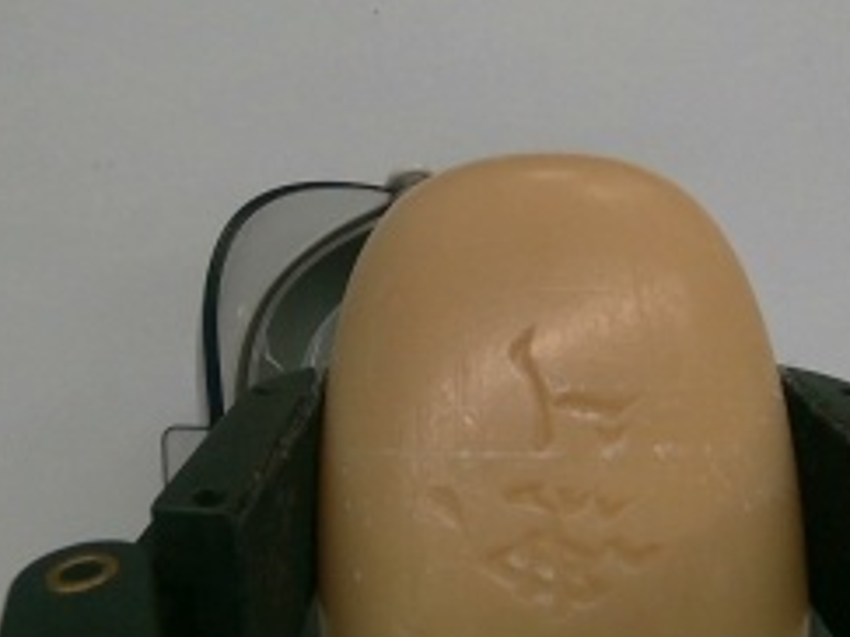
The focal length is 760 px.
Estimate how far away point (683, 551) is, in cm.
7.7
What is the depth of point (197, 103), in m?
0.22
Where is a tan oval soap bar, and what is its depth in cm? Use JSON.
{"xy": [564, 596], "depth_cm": 7.5}
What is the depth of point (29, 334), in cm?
18.2
